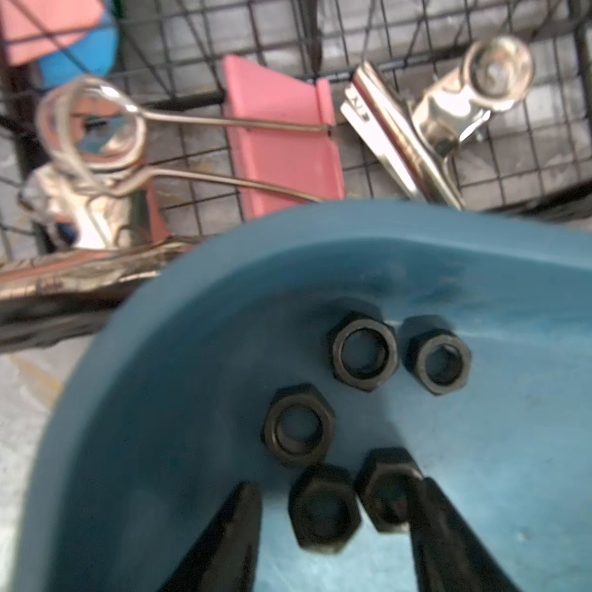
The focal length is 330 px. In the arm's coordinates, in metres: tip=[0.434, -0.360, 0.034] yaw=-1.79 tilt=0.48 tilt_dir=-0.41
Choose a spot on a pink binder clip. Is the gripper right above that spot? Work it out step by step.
Pink binder clip: at (279, 148)
Going straight down, the gripper lands at: (331, 469)
Offset right in the image ≈ -0.015 m
Offset up in the image ≈ 0.089 m
Image right, in the arm's axes = (cos(yaw), sin(yaw)) = (cos(-1.79), sin(-1.79)) = (-0.217, -0.976)
Image up, in the arm's axes = (-sin(yaw), cos(yaw)) = (0.976, -0.217)
Move = offset right * image right + offset up * image up = -0.015 * (-0.217, -0.976) + 0.089 * (0.976, -0.217) = (0.090, -0.005) m
Goal = tip + move = (0.434, -0.360) + (0.090, -0.005) = (0.524, -0.365) m
Length of the move = sqrt(0.090^2 + (-0.005)^2) = 0.090 m
Lined up (within 0.02 m)? 0.090 >= 0.02, so no
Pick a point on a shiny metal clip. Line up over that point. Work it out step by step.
Shiny metal clip: at (433, 117)
Going straight down, the gripper lands at: (331, 469)
Offset right in the image ≈ 0.030 m
Offset up in the image ≈ 0.101 m
Image right, in the arm's axes = (cos(yaw), sin(yaw)) = (cos(-1.79), sin(-1.79)) = (-0.217, -0.976)
Image up, in the arm's axes = (-sin(yaw), cos(yaw)) = (0.976, -0.217)
Move = offset right * image right + offset up * image up = 0.030 * (-0.217, -0.976) + 0.101 * (0.976, -0.217) = (0.092, -0.051) m
Goal = tip + move = (0.434, -0.360) + (0.092, -0.051) = (0.526, -0.411) m
Length of the move = sqrt(0.092^2 + (-0.051)^2) = 0.105 m
Lined up already (within 0.02 m)? 0.105 >= 0.02, so no
